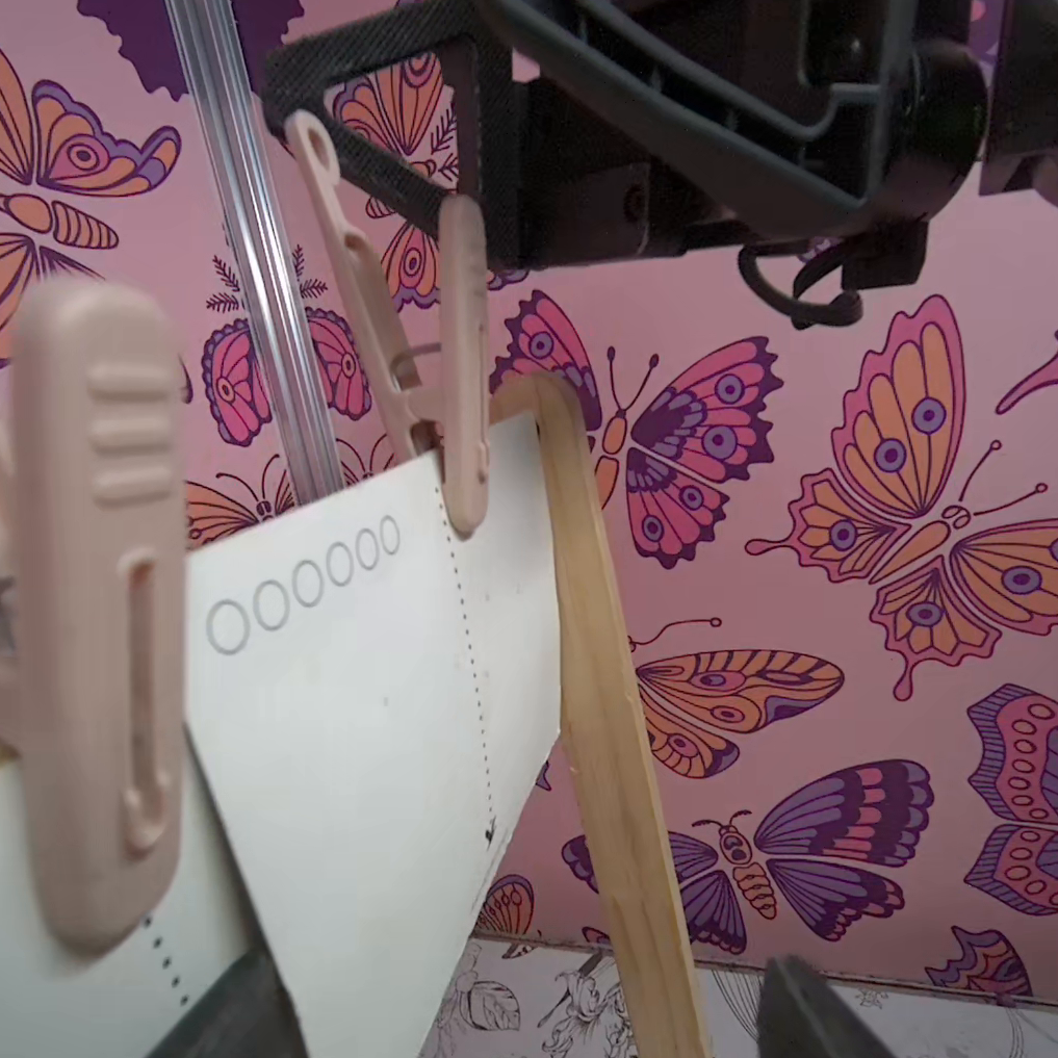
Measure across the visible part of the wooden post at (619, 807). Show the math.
Real size ≈ 2.7 cm
Opposite edges: (581, 815), (658, 799)
Size in pixels = sqrt((658 - 581)^2 + (815 - 799)^2) = 79 px
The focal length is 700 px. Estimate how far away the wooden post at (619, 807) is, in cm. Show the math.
Depth = focal length * real size / size in pixels = 700 * 2.7 / 79 = 23.9 cm
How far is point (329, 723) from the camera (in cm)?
11.0
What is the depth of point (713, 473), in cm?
53.0
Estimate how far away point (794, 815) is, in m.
0.584
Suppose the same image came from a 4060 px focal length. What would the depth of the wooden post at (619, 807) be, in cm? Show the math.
Depth = focal length * real size / size in pixels = 4060 * 2.7 / 79 = 138.8 cm
